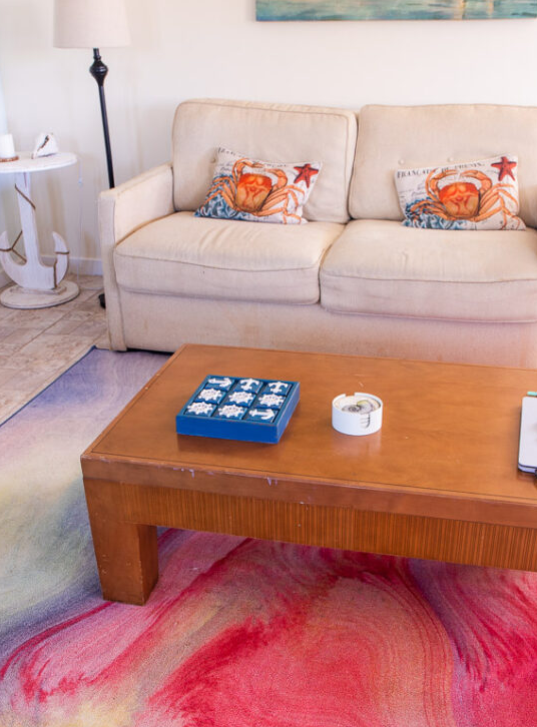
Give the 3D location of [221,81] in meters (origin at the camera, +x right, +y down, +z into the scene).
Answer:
(-0.21, -1.29, 3.49)

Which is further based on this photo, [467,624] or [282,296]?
[282,296]

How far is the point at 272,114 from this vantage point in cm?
323

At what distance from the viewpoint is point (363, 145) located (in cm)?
318

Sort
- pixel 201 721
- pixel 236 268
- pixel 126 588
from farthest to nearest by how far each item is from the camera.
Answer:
1. pixel 236 268
2. pixel 126 588
3. pixel 201 721

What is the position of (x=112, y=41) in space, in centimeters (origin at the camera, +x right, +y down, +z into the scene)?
(-64, -132, 314)

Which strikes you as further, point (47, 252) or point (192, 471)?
point (47, 252)

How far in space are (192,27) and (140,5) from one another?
0.26m

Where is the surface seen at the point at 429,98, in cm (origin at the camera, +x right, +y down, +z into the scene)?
(70, -115, 330)

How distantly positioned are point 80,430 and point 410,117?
181cm

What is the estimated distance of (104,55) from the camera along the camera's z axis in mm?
3564

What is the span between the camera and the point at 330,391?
1890 millimetres

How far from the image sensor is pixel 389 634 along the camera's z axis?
167cm

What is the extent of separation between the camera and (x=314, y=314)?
9.14 ft

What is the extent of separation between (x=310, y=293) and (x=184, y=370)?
2.75ft

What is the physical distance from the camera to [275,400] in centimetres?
174

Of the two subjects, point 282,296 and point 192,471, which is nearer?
point 192,471

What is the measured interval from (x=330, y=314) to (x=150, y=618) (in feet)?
4.49

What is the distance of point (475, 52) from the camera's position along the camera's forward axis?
3.19m

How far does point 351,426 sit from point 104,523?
582mm

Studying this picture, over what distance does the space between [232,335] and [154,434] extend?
1219 millimetres

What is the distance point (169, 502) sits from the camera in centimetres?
164

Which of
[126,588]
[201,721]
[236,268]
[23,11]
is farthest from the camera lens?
[23,11]
